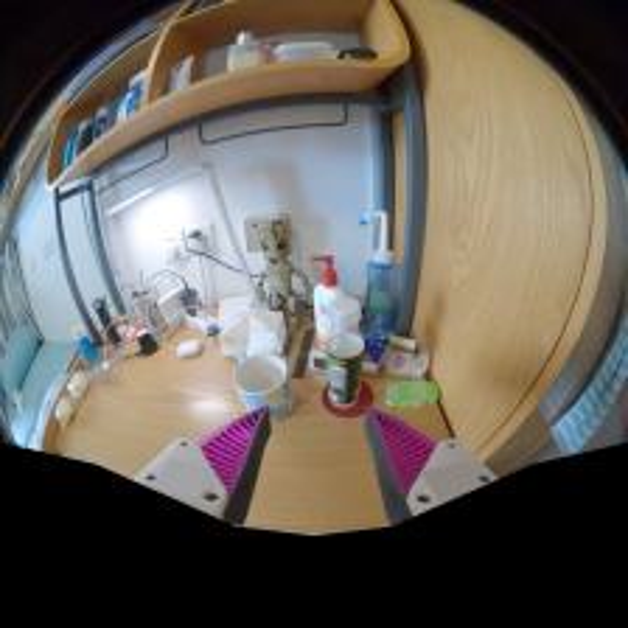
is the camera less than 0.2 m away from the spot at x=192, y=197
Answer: no
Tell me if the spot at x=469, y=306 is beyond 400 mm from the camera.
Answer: no
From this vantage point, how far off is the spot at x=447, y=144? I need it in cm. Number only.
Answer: 20.1
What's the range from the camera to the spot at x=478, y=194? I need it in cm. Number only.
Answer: 17.8
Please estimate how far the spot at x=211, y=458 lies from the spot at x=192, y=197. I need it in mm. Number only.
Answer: 519
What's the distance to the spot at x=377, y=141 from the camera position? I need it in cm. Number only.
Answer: 37.0
